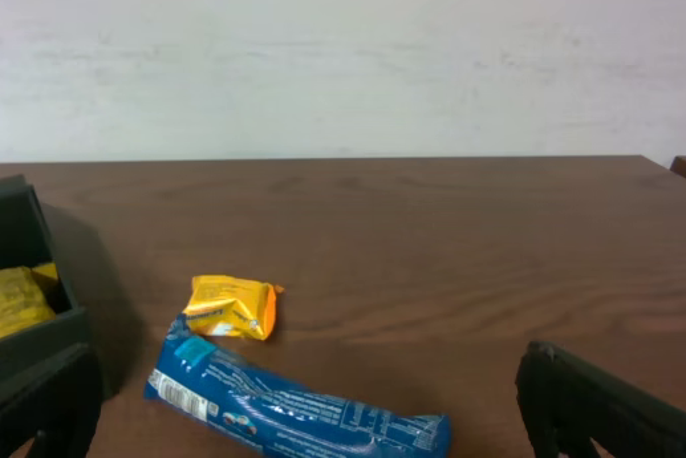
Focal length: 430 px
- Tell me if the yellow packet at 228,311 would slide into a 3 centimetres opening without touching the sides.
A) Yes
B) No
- B
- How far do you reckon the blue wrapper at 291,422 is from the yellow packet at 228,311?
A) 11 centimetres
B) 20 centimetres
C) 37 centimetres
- A
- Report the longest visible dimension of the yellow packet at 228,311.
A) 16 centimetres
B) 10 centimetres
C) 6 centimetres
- C
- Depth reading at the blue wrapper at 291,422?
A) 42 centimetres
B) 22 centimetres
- B
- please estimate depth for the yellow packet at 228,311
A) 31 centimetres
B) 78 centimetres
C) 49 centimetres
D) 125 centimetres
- A
